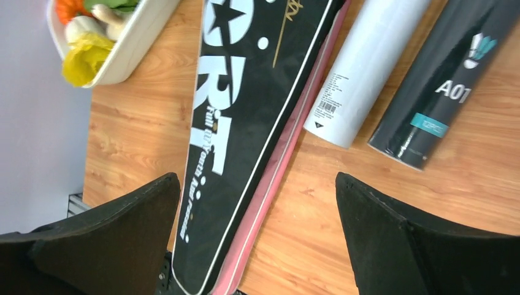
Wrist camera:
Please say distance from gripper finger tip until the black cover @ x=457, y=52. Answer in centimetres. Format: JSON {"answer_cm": 24.6}
